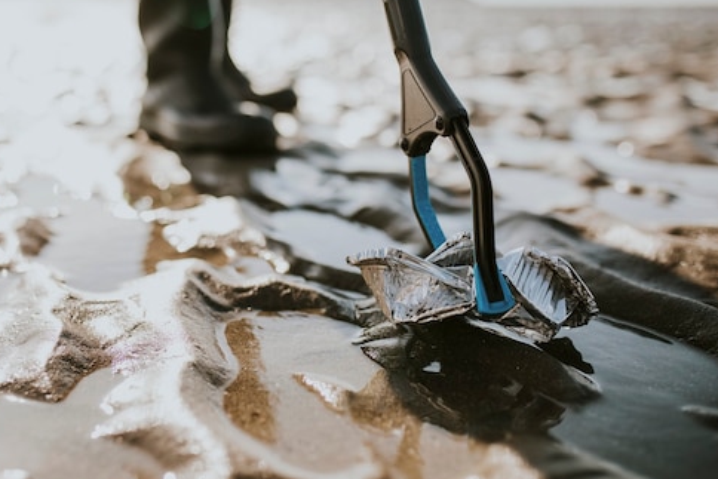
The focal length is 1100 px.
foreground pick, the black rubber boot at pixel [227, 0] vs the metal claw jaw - the metal claw jaw
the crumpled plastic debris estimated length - 145 mm
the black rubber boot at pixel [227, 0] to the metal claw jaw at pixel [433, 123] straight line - 846 mm
